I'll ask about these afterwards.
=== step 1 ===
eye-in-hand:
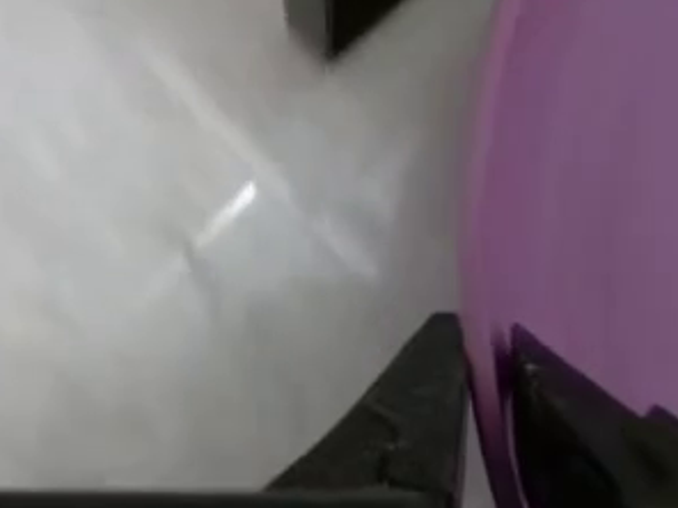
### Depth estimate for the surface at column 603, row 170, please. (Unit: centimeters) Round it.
13 cm

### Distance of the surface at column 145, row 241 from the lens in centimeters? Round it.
14 cm

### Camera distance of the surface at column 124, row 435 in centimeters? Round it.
13 cm

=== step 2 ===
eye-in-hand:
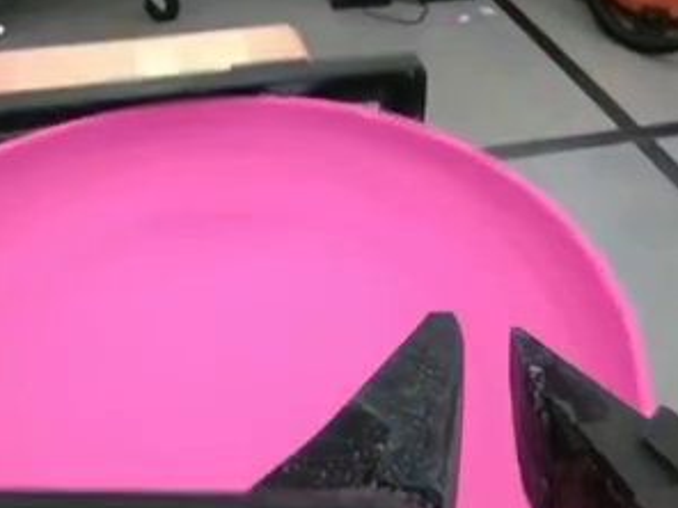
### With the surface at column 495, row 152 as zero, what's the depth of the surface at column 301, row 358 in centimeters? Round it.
-179 cm

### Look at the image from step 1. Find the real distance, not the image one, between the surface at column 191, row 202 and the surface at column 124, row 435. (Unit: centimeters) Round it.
4 cm

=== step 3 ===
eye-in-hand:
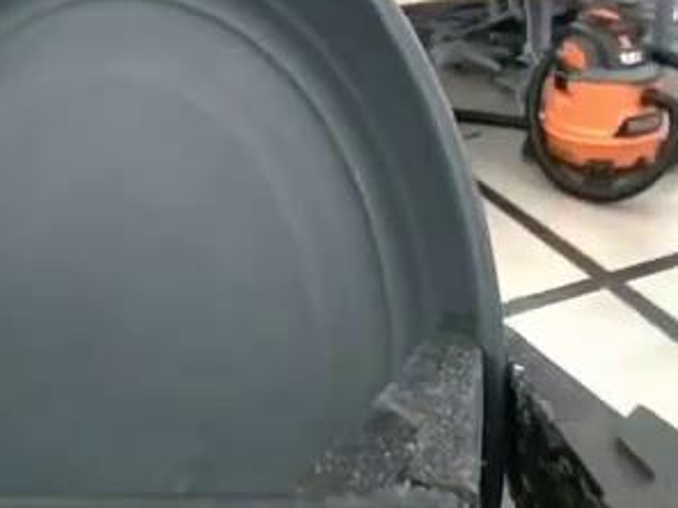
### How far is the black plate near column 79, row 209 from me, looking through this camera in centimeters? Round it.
16 cm

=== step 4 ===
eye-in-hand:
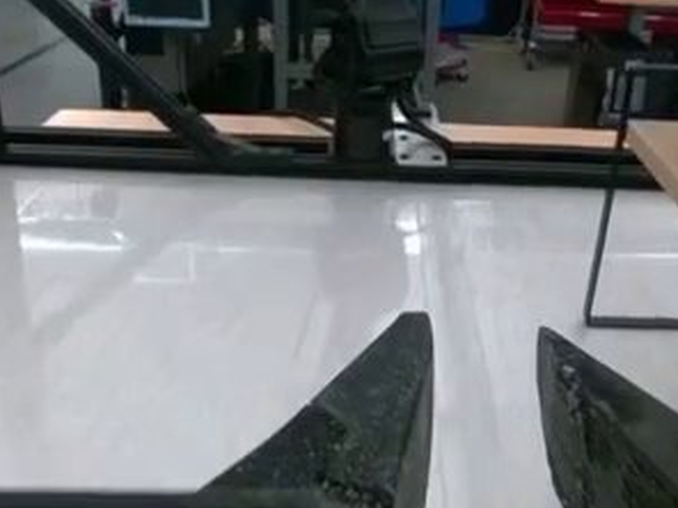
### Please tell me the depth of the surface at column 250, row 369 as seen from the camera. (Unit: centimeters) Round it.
45 cm

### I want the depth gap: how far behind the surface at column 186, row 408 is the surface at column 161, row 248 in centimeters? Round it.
16 cm

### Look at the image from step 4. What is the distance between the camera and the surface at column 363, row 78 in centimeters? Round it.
67 cm

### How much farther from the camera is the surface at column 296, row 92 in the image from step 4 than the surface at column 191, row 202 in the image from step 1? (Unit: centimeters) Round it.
268 cm

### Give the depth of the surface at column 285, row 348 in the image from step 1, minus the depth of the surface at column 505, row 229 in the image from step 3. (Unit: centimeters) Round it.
-239 cm

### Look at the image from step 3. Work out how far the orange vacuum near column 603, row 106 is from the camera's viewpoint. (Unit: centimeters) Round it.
262 cm

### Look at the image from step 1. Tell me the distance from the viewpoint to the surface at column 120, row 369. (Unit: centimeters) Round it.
13 cm

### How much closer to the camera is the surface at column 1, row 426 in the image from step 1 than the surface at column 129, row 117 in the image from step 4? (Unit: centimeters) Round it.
67 cm

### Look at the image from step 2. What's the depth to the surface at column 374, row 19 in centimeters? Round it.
255 cm

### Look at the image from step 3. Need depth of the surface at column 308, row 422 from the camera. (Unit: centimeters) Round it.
14 cm

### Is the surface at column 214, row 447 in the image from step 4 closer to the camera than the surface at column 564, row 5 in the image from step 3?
Yes

